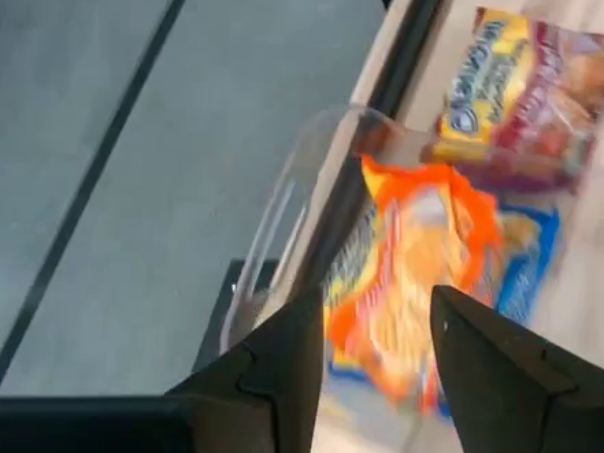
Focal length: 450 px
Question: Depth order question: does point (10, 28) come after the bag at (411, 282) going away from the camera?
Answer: yes

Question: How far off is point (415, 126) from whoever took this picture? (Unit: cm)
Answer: 34.1 centimetres

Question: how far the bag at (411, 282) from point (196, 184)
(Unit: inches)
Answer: 55.4 inches

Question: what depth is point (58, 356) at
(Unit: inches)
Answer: 63.0 inches

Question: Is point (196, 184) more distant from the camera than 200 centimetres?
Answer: no

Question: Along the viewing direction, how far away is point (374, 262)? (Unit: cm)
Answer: 23.4 centimetres

